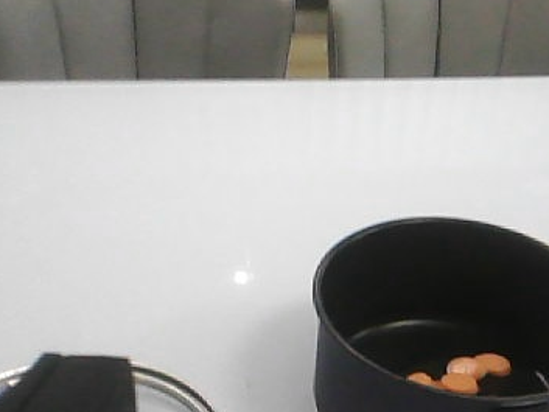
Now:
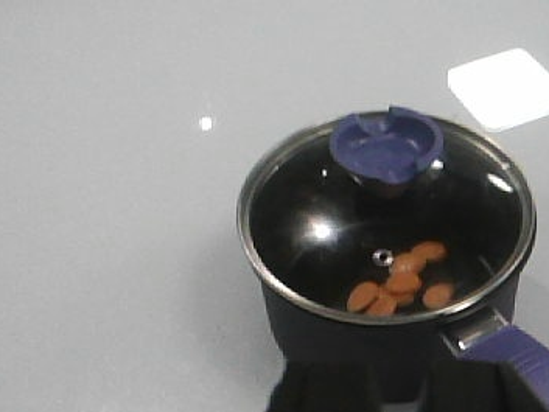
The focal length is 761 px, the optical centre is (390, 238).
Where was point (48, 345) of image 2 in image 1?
hidden
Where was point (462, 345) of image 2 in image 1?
out of view
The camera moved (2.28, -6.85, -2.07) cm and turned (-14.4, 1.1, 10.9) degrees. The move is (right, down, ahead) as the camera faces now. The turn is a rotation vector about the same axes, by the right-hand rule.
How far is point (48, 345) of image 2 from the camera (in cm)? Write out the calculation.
Same point in image 1: hidden, so can't triangulate
Estimated depth ≈ 49.4 cm
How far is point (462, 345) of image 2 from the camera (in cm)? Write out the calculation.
Same point in image 1: out of view, so can't triangulate
Estimated depth ≈ 39.6 cm
